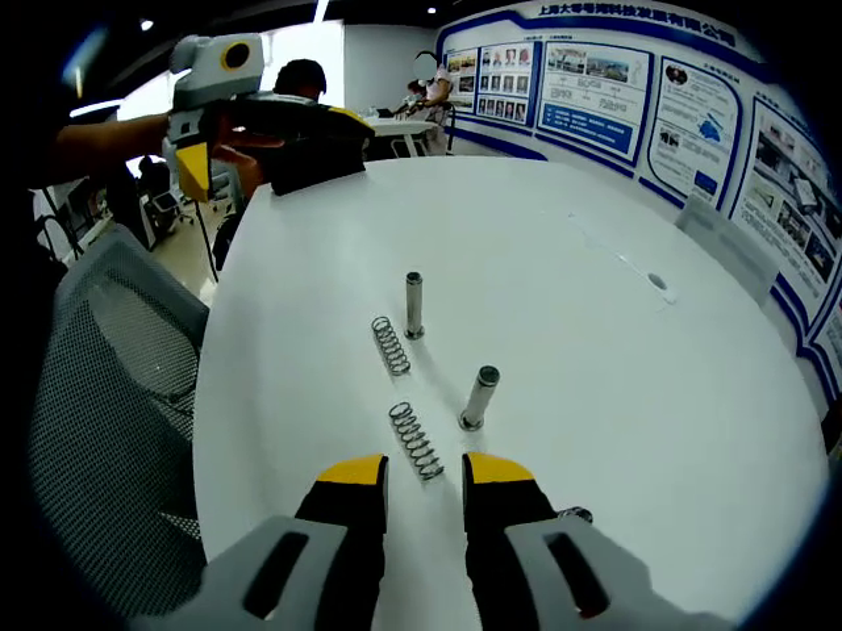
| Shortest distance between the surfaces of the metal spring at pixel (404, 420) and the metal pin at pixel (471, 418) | 2.5 centimetres |
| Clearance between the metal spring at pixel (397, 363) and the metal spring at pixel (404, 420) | 2.4 centimetres |
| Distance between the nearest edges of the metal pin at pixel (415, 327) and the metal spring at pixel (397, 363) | 0.9 centimetres |
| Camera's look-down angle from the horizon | 44° |
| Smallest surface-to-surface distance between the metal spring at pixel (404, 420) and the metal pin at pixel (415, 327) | 6.1 centimetres |
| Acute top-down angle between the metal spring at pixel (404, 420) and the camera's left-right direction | 64° |
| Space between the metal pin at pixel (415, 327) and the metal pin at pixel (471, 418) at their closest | 7.7 centimetres |
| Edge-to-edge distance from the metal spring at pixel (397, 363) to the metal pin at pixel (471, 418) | 5.2 centimetres |
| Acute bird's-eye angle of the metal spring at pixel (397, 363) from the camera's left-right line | 65° |
